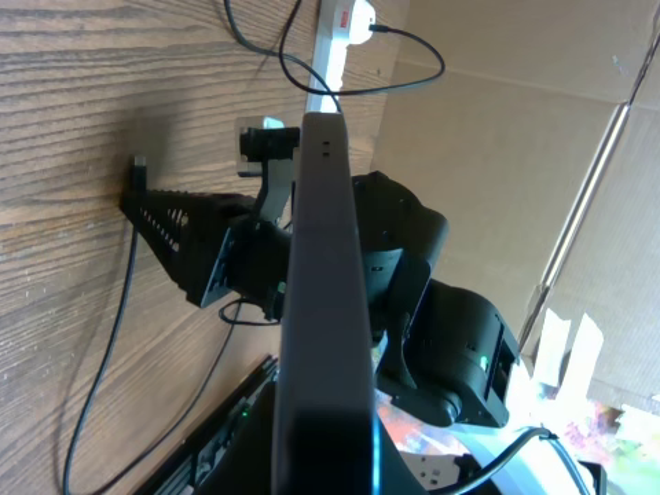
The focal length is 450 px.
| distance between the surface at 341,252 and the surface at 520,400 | 30.5 cm |
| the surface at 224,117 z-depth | 42.8 cm |
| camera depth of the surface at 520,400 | 33.4 cm |
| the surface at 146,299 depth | 39.7 cm |
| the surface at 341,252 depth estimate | 8.5 cm |
